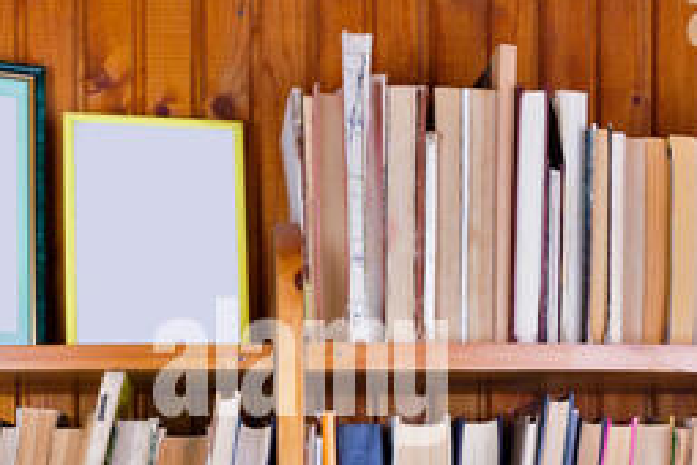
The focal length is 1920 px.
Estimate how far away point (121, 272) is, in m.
1.506
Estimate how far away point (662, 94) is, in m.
1.589
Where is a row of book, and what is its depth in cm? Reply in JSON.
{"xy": [539, 214], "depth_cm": 141.5}
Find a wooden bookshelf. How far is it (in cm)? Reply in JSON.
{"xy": [296, 367], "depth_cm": 137.1}
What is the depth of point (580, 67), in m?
1.587
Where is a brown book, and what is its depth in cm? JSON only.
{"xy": [504, 192], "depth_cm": 141.9}
